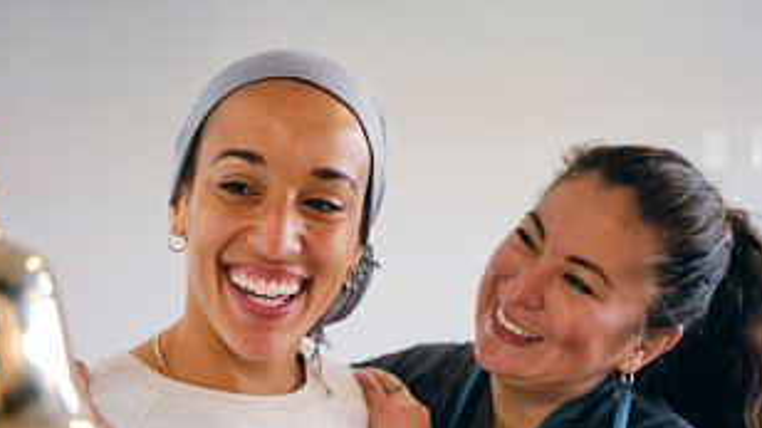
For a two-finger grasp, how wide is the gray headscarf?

176 mm

